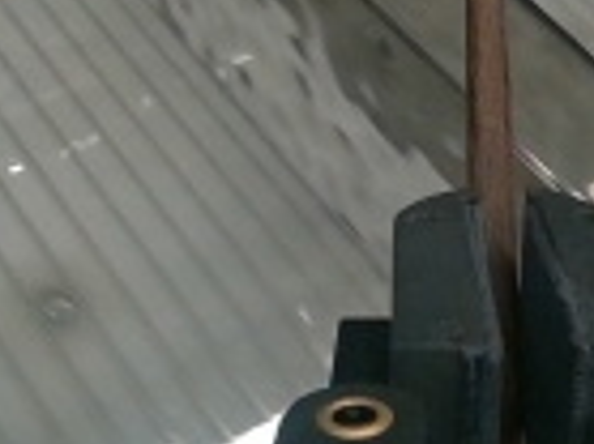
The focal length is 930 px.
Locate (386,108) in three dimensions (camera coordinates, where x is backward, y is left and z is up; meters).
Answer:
(-0.213, -0.021, 0.026)

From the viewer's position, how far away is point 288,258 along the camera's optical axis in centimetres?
24.6

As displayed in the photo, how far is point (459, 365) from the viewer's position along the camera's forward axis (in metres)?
0.077

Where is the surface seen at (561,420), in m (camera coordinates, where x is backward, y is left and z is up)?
(-0.079, -0.023, -0.017)

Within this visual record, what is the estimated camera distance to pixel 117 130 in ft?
0.874

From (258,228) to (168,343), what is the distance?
4.1 centimetres

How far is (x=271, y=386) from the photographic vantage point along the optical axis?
225 millimetres

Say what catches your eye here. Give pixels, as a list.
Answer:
- thin brown chopstick (489, 19)

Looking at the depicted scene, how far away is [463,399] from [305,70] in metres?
0.167

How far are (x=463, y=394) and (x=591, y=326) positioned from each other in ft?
0.041

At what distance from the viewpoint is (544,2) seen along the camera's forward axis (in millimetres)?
323

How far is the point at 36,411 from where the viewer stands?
21.7 centimetres

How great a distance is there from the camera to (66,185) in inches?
10.01

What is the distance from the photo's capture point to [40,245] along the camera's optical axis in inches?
9.58
